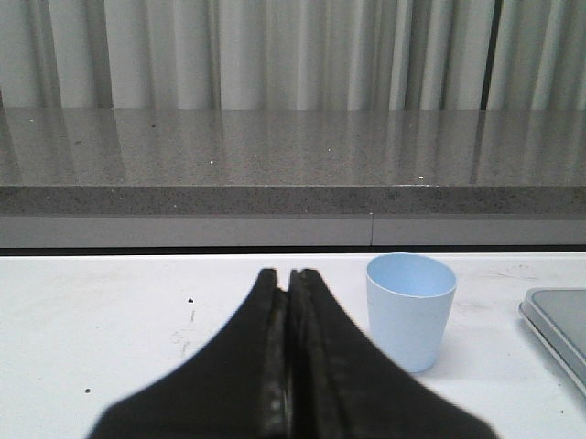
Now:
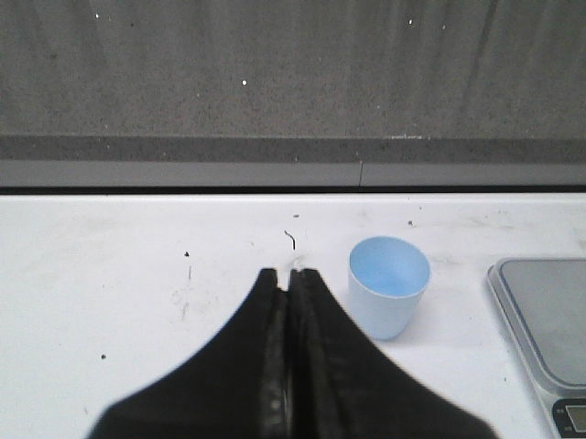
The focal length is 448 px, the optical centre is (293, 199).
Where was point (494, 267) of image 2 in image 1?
[525, 297]
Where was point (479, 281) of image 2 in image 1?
[511, 321]
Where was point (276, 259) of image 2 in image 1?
hidden
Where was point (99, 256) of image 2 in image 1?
[96, 302]
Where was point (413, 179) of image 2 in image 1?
[426, 235]
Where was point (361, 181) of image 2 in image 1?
[372, 240]
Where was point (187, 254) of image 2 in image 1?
[190, 300]
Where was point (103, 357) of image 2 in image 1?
[89, 390]
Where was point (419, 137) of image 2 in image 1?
[427, 185]
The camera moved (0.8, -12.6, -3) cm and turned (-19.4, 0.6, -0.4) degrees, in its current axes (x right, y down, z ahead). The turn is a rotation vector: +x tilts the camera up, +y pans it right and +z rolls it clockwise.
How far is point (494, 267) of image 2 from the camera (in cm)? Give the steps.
Same point in image 1: (525, 297)
Lens distortion: small
Without the rotation = (525, 297) rotated by (19.4, -0.6, 0.4) degrees = (515, 145)
Disparity in y = 145 - 267 = -122 px
Pixels from centre = 145 - 199 = -54 px
Depth = (focal length · move down - pixels from centre · move ahead) / disparity = (448 · (-12.6) - (-54) · (-3)) / (-122) = (-5644.8 - 162) / (-122) = -5806.8 / (-122) = 47.6 cm
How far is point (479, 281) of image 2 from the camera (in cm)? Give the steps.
Same point in image 1: (511, 321)
Lens distortion: small
Without the rotation = (511, 321) rotated by (19.4, -0.6, 0.4) degrees = (498, 168)
Disparity in y = 168 - 281 = -113 px
Pixels from centre = 168 - 199 = -31 px
Depth = (focal length · move down - pixels from centre · move ahead) / disparity = (448 · (-12.6) - (-31) · (-3)) / (-113) = (-5644.8 - 93) / (-113) = -5737.8 / (-113) = 50.8 cm
